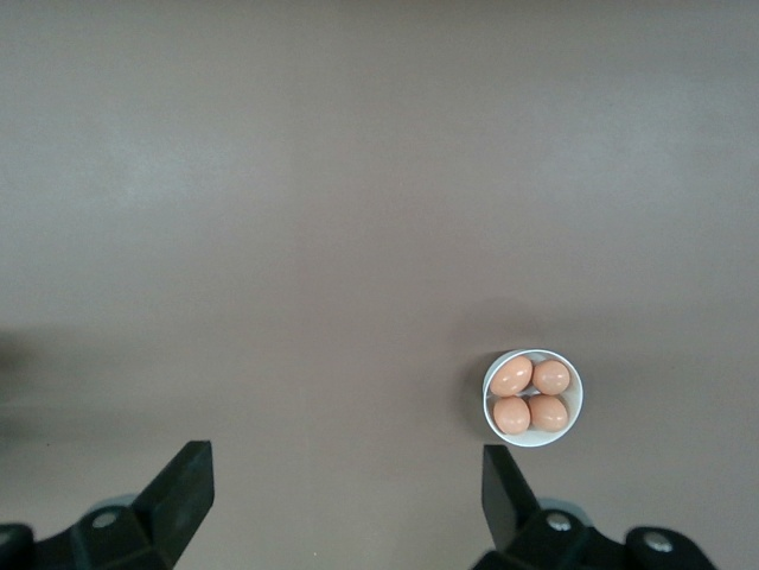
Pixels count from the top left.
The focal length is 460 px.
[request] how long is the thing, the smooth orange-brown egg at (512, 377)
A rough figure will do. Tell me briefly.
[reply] around 6 centimetres
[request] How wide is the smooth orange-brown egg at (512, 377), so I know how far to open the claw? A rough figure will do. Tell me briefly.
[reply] I'd say 3 centimetres.
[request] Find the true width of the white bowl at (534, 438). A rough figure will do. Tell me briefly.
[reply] Maybe 12 centimetres.
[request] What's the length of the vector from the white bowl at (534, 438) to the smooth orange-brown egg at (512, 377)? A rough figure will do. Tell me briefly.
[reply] approx 8 centimetres
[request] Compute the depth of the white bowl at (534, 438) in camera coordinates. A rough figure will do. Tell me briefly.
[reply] Somewhere near 54 centimetres.
